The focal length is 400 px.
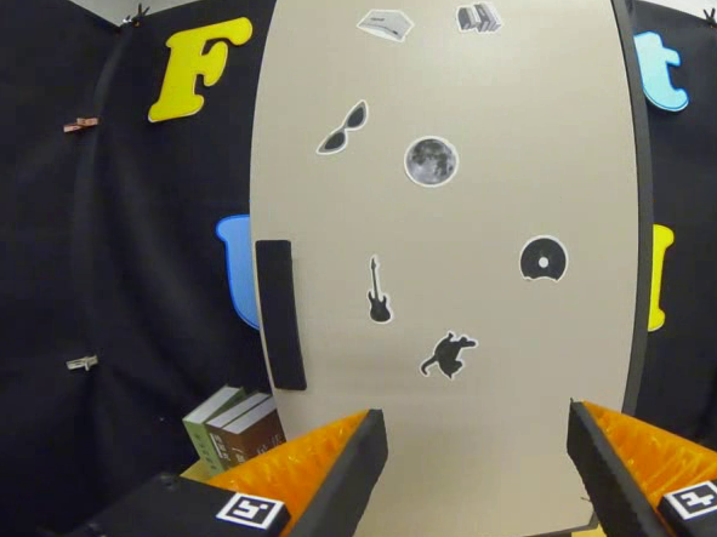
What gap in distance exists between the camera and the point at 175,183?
88.2 centimetres

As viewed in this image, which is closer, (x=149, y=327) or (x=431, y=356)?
(x=431, y=356)

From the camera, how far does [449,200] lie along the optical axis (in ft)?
0.977

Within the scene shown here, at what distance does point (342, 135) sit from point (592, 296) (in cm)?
25.8

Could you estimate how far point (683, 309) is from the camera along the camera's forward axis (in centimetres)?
80.3

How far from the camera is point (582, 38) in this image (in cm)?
26.6

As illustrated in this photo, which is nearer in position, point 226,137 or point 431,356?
point 431,356

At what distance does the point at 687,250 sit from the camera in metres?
0.782

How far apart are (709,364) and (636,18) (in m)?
1.236

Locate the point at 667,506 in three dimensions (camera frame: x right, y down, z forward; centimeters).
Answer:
(6.1, 6.4, 5.2)

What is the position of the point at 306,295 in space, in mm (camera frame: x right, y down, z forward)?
(-43, 25, 321)

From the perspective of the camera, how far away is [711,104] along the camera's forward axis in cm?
70.6

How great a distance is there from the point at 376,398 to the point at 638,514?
276mm

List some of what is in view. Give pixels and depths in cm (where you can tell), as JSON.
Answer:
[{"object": "black vertical handle", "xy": [280, 314]}, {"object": "tall beige cabinet", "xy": [462, 280], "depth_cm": 30.4}]

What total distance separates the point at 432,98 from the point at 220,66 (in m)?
0.809

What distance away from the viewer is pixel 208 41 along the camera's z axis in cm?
84.9

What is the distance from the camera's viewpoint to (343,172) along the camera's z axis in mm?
306
